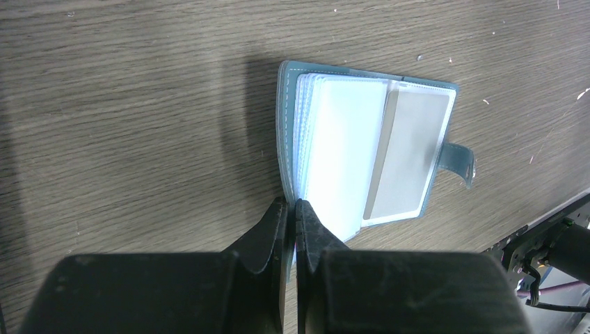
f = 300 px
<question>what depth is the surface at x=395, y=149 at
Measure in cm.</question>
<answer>19.4 centimetres</answer>
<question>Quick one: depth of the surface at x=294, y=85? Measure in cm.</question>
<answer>13.1 centimetres</answer>
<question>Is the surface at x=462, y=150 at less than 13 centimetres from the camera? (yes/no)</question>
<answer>no</answer>
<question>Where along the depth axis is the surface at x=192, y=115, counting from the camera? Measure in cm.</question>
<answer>13.7 centimetres</answer>
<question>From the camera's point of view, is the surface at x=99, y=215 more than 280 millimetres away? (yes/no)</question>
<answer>no</answer>
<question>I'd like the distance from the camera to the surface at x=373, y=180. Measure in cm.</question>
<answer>19.2 centimetres</answer>
